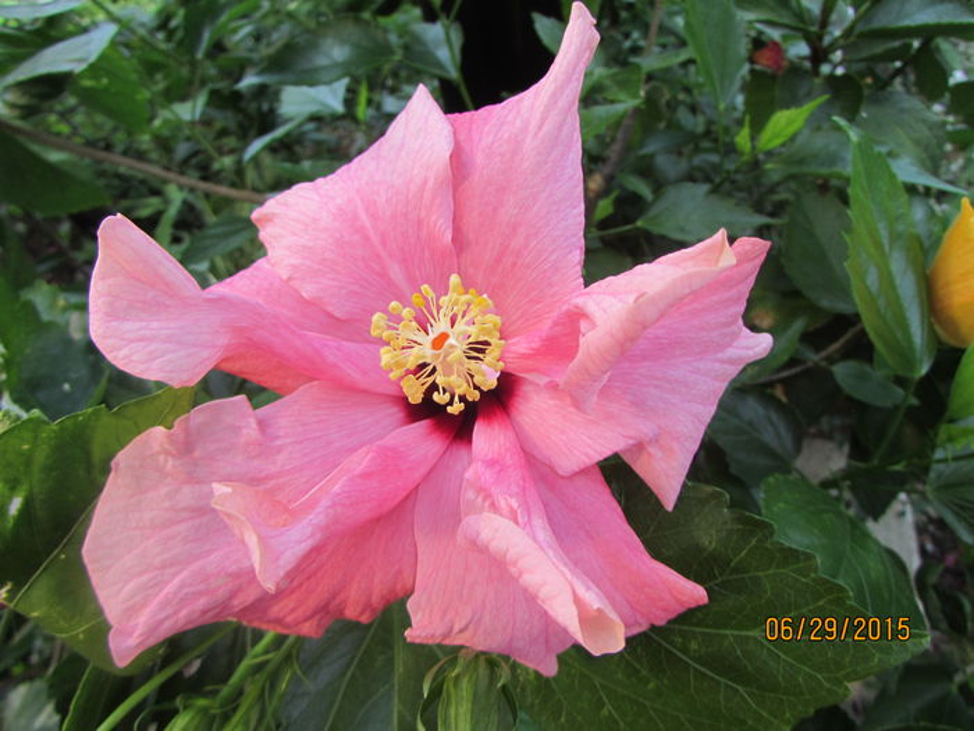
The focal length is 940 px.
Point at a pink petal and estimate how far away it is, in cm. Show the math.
Location: (180, 520)
Edges: (102, 603), (341, 391)
Span in pixels = √((341 - 102)² + (603 - 391)²) = 319 px
Actual span ≈ 6.1 cm
Depth = focal length × actual span / span in pixels = 940 × 6.1 / 319 = 18.0 cm
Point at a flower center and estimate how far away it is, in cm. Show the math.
Location: (443, 346)
Edges: (372, 323), (503, 364)
Span in pixels = √((503 - 372)² + (364 - 323)²) = 137 px
Actual span ≈ 2.9 cm
Depth = focal length × actual span / span in pixels = 940 × 2.9 / 137 = 19.9 cm
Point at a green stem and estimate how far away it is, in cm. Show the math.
Location: (895, 423)
Edges: (874, 464), (916, 379)
Span in pixels = √((916 - 874)² + (464 - 379)²) = 95 px
Actual span ≈ 2.5 cm
Depth = focal length × actual span / span in pixels = 940 × 2.5 / 95 = 24.7 cm
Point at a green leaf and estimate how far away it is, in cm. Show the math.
Location: (888, 266)
Edges: (863, 138), (913, 378)
Span in pixels = √((913 - 863)² + (378 - 138)²) = 245 px
Actual span ≈ 6.1 cm
Depth = focal length × actual span / span in pixels = 940 × 6.1 / 245 = 23.4 cm
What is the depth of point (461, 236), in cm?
20.0
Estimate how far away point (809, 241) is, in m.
0.285
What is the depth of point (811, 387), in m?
0.323
